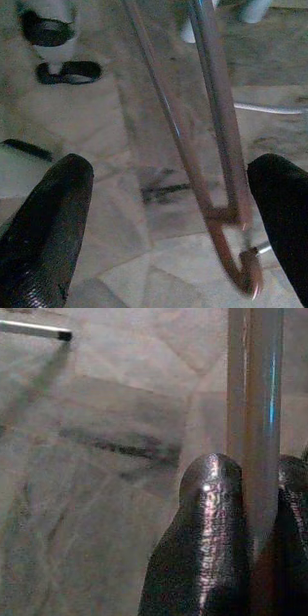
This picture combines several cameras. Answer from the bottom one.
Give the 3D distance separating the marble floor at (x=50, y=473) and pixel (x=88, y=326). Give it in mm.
361

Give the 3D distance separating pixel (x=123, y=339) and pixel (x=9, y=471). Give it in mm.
382

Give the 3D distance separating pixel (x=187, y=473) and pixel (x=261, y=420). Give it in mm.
20

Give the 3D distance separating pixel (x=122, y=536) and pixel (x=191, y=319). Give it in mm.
539

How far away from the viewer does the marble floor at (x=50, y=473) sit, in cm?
83.9

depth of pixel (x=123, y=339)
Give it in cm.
94.1

